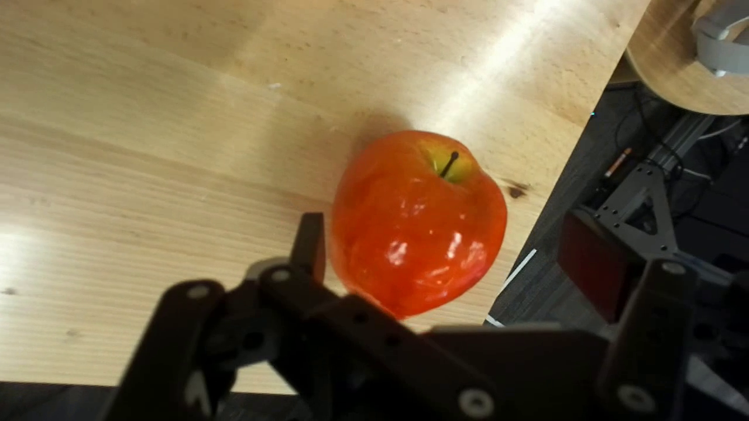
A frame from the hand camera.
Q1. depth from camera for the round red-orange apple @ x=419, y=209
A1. ~16.2 centimetres

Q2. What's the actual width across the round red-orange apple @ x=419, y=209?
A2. ~7.5 centimetres

